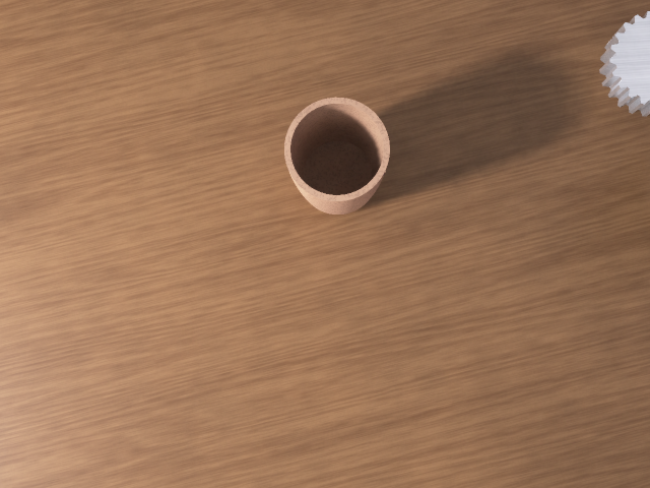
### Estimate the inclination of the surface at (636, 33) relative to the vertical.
90 degrees.

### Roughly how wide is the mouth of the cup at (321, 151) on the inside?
4.7 cm.

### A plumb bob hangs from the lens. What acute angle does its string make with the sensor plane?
84 degrees.

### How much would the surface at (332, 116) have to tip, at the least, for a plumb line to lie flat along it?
2 degrees.

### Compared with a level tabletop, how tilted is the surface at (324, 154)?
0 degrees.

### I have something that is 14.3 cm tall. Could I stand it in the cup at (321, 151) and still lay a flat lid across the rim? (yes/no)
No.

